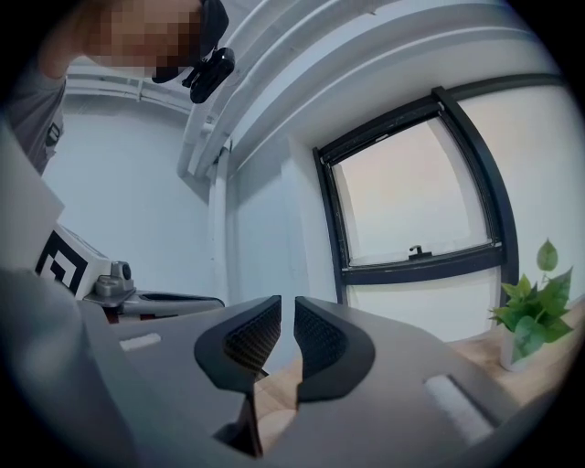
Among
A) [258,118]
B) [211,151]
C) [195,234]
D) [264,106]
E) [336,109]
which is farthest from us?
[195,234]

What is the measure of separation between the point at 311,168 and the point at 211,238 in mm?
867

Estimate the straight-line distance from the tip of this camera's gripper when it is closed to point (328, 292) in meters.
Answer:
0.673

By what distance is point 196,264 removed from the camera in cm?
112.1

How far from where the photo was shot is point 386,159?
640 mm

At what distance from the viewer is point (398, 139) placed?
576 millimetres

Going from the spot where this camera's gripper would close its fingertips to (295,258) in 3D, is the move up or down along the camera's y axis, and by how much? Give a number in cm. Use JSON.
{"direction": "down", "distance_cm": 7.0}

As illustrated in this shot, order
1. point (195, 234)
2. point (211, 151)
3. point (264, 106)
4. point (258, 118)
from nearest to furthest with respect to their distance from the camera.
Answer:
point (264, 106) < point (258, 118) < point (211, 151) < point (195, 234)

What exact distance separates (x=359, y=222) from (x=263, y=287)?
0.730 meters

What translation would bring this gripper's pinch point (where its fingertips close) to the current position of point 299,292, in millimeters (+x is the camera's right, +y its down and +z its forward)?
(38, 234, 518)

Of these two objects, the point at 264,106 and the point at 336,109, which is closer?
the point at 336,109

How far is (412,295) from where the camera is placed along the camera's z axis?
0.534 metres

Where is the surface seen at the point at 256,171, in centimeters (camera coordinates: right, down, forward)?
(-27.7, -46.5, 98.1)

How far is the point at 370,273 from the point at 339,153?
2.414ft

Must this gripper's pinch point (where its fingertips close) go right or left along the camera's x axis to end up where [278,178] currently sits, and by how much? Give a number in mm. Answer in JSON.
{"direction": "left", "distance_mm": 81}

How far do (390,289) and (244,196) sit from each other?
47.10 inches

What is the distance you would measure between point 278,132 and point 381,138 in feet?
2.116

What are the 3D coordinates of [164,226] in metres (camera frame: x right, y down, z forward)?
(-1.144, -0.057, 0.965)

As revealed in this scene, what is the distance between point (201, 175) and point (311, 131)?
114.4cm

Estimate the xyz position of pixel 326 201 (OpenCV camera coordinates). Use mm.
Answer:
(209, -192, 827)

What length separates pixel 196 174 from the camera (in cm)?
119.6

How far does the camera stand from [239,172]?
1177 millimetres

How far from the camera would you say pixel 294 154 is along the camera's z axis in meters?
0.726

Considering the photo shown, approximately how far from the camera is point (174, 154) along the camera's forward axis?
3.519 feet

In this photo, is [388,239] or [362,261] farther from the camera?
[362,261]

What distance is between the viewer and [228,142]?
3.407 ft
